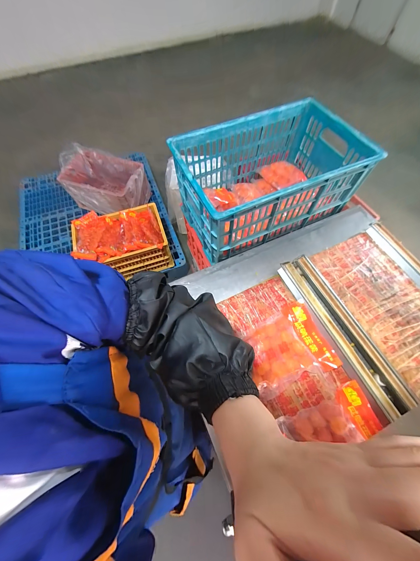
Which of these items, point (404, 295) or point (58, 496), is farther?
point (404, 295)

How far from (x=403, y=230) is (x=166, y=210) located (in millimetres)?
1771

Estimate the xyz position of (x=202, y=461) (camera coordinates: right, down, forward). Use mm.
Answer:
(-15, 371, 428)

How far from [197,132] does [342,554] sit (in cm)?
69.8

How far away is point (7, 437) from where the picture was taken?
5.34 inches

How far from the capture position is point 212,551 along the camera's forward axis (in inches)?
26.15

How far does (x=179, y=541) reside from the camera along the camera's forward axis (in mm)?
704

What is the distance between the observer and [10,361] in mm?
158

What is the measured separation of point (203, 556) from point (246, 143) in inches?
51.47

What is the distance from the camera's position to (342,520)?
89 millimetres

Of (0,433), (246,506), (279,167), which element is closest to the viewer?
(246,506)

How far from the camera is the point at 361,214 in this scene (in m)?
0.612

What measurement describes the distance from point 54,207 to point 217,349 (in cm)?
190.7

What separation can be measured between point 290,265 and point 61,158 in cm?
165.5

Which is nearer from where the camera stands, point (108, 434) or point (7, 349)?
point (7, 349)

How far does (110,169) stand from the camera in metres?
1.460

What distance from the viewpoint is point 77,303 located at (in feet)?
0.648

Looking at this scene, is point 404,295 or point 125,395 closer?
point 125,395

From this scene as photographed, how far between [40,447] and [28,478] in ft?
0.079

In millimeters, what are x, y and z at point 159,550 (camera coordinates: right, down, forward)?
(-165, 886, 690)

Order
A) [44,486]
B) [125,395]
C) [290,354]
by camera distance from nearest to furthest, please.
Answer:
[44,486], [125,395], [290,354]

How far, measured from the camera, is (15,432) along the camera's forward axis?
0.140 m

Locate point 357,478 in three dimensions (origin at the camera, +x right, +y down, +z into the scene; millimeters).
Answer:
(72, 97, 101)
